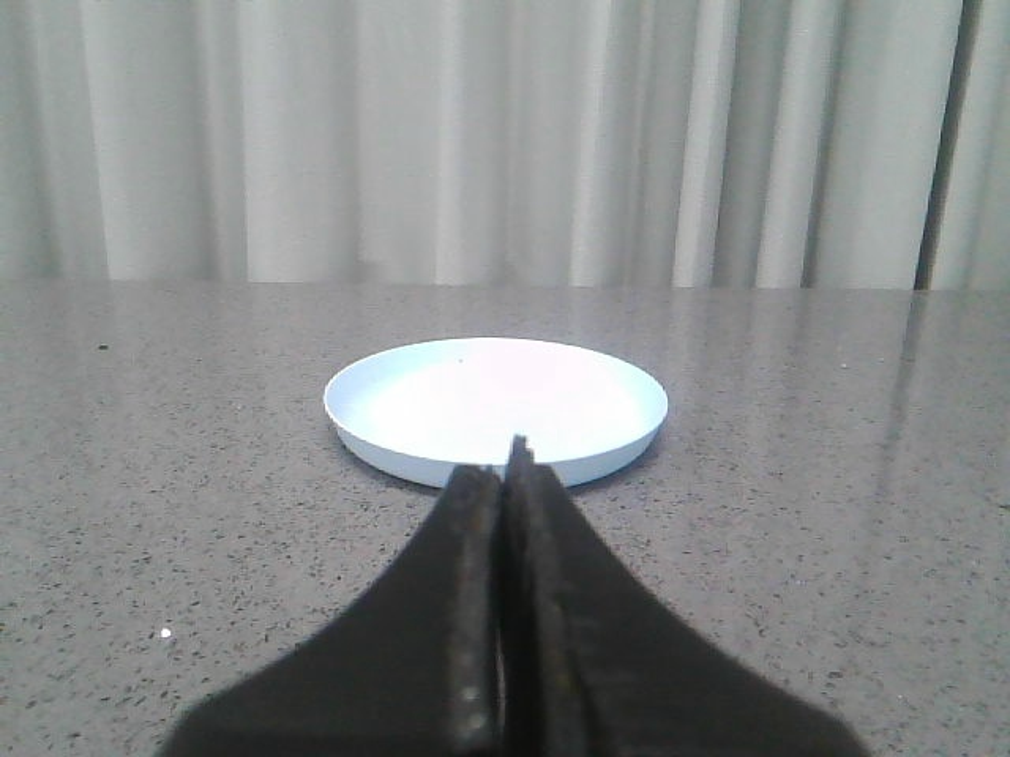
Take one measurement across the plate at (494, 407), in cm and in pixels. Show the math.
True size ≈ 17.7 cm
Opposite edges: (327, 414), (668, 410)
Size in the image = √((668 − 327)² + (414 − 410)²) = 341 px
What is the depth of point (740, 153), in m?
0.76
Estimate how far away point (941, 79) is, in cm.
72.7
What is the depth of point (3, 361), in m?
0.52
